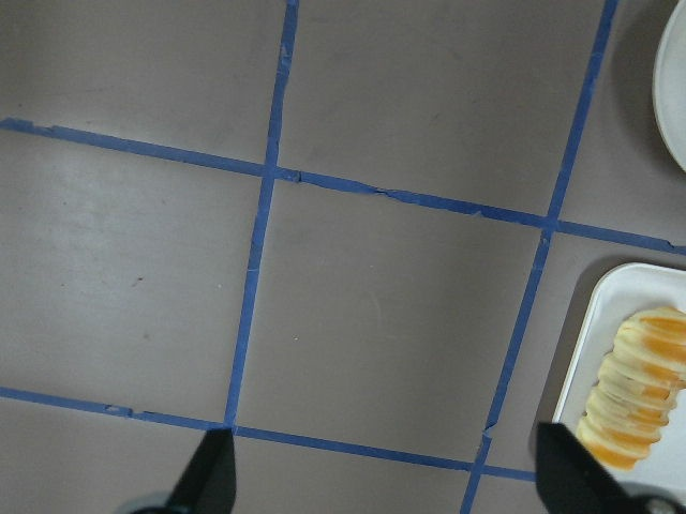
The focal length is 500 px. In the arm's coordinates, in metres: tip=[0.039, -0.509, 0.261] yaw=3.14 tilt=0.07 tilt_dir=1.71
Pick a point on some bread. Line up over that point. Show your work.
Bread: pixel (641, 375)
Where the gripper would land: (356, 269)
Offset right in the image ≈ 0.231 m
Offset up in the image ≈ -0.087 m
Image right, in the arm's axes = (cos(yaw), sin(yaw)) = (cos(3.14), sin(3.14)) = (-1.000, 0.002)
Image up, in the arm's axes = (-sin(yaw), cos(yaw)) = (-0.002, -1.000)
Move = offset right × image right + offset up × image up = 0.231 × (-1.000, 0.002) + (-0.087) × (-0.002, -1.000) = (-0.231, 0.087) m
Goal = tip + move = (0.039, -0.509) + (-0.231, 0.087) = (-0.192, -0.422) m
Distance to move = √((-0.231)² + 0.087²) = 0.247 m
Already lined up (within 0.02 m)? 0.247 ≥ 0.02, so no
